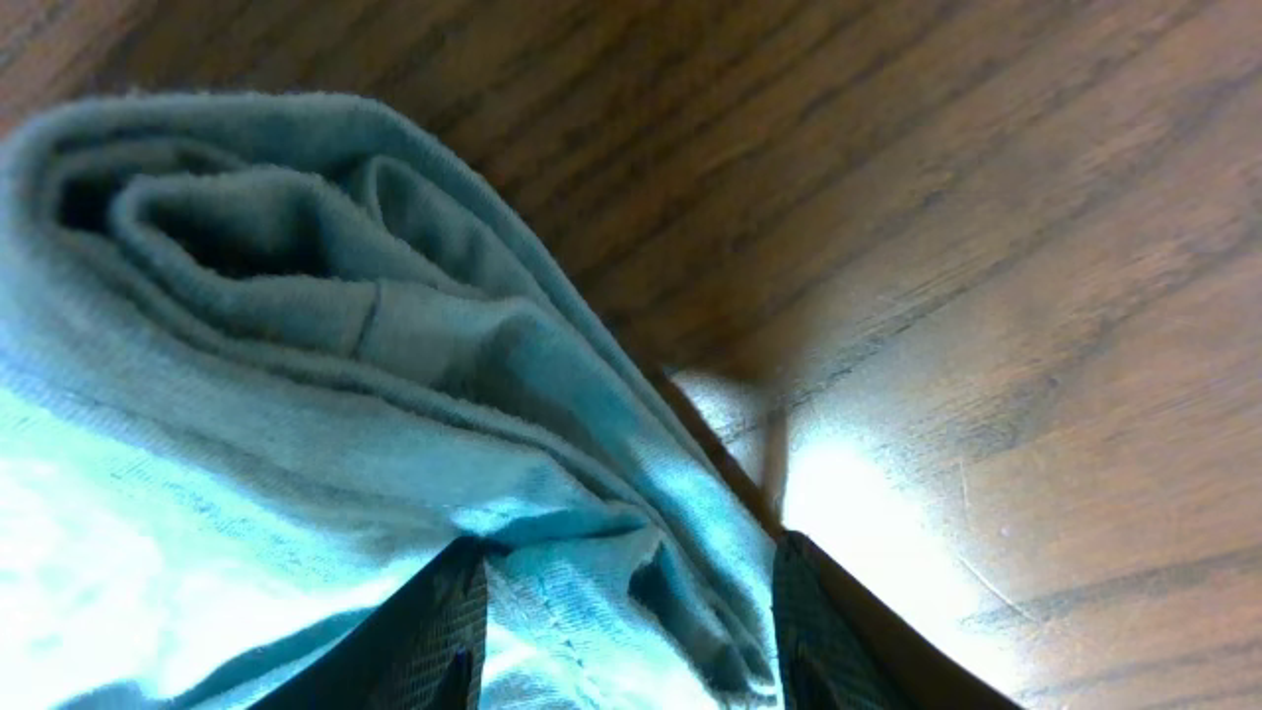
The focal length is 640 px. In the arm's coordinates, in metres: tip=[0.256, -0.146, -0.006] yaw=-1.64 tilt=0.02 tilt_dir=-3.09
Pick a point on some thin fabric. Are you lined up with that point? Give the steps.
Thin fabric: at (326, 387)
Going straight down, the gripper lands at: (623, 587)
Gap right in the image: about -0.036 m
Gap up in the image: about 0.036 m
Image right, in the arm's axes = (cos(yaw), sin(yaw)) = (cos(-1.64), sin(-1.64)) = (-0.069, -0.998)
Image up, in the arm's axes = (-sin(yaw), cos(yaw)) = (0.998, -0.069)
Move = gap right * image right + gap up * image up = -0.036 * (-0.069, -0.998) + 0.036 * (0.998, -0.069) = (0.038, 0.033) m
Goal = tip + move = (0.256, -0.146) + (0.038, 0.033) = (0.294, -0.113) m
Length of the move = sqrt(0.038^2 + 0.033^2) = 0.050 m
Lined up (within 0.02 m)? 0.050 >= 0.02, so no
